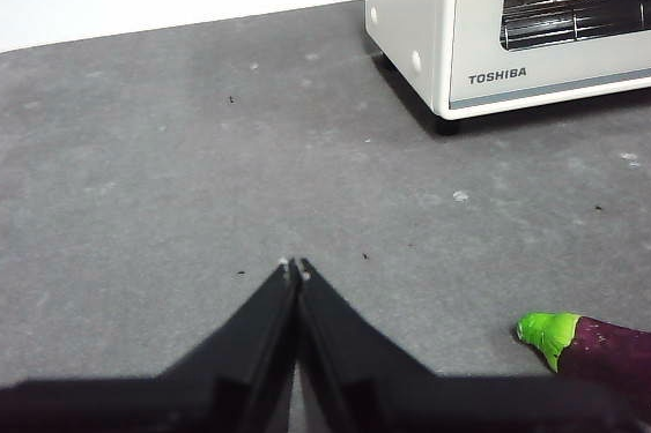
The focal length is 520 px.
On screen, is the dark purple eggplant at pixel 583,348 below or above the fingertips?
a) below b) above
a)
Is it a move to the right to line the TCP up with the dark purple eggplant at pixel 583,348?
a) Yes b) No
a)
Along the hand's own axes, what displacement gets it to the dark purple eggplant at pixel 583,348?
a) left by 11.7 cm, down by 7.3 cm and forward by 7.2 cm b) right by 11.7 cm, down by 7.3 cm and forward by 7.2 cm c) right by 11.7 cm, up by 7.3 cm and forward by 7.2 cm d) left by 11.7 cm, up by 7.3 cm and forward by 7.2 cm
b)
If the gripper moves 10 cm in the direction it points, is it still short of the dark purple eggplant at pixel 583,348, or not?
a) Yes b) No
b)
